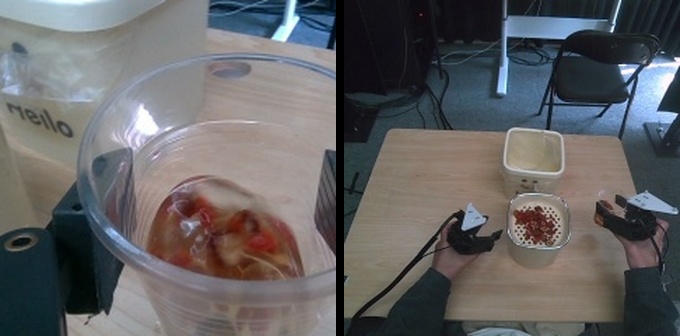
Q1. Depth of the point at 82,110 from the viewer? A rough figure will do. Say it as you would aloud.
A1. Twenty-four centimetres.

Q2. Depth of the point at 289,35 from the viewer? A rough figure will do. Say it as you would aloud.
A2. One hundred sixty-four centimetres.

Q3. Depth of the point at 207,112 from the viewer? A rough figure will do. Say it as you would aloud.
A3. Thirteen centimetres.

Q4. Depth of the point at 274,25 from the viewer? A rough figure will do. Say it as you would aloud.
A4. One hundred seventy-four centimetres.

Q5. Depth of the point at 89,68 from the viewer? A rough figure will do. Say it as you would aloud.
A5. Twenty centimetres.

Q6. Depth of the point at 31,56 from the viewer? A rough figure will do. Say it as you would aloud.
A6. Twenty-one centimetres.

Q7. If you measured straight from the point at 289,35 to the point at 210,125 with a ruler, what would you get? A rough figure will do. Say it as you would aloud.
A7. One hundred seventy-two centimetres.

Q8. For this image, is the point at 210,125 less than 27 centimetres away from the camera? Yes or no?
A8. Yes.

